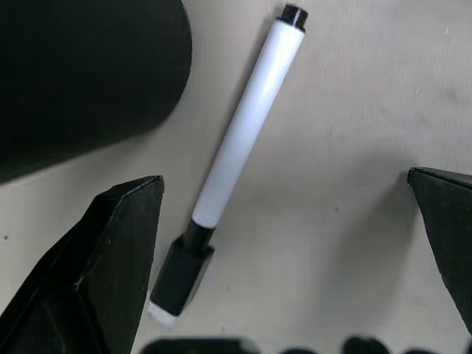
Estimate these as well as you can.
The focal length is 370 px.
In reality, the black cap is 1.4cm wide.
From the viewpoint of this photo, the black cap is 12.1cm away.
